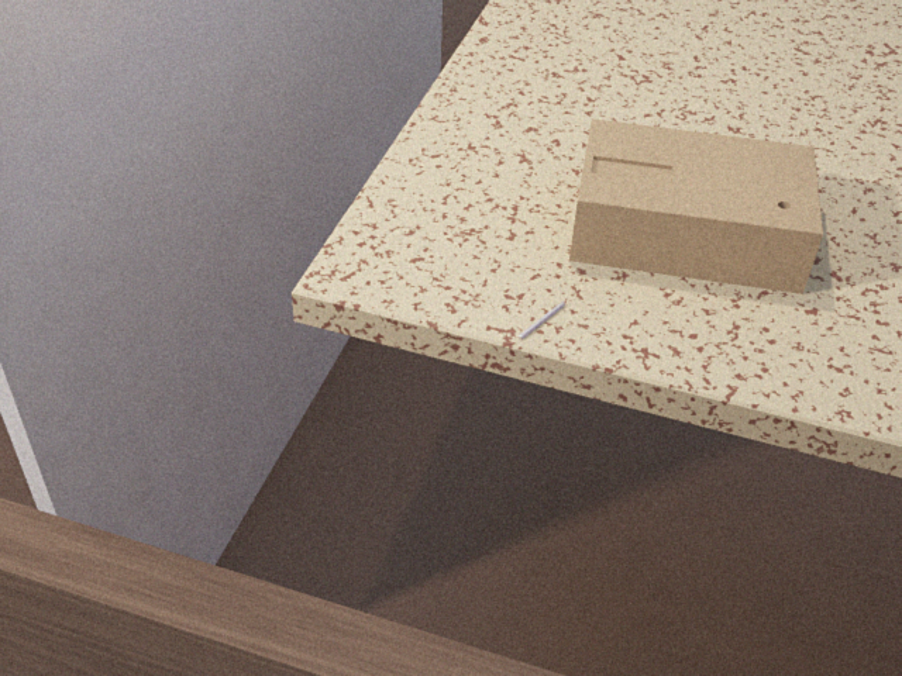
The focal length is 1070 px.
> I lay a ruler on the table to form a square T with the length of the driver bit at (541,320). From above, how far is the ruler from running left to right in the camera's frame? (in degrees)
40
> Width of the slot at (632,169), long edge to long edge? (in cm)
2.1
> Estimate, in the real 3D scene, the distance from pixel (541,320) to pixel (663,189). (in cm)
12.7
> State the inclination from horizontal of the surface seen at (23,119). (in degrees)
90
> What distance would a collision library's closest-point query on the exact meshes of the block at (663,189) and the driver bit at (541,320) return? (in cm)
4.7
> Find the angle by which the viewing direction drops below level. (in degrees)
44
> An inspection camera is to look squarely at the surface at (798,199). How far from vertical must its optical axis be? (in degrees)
0
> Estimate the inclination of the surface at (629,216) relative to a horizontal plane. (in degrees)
90
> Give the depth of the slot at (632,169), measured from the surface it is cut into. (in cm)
0.3
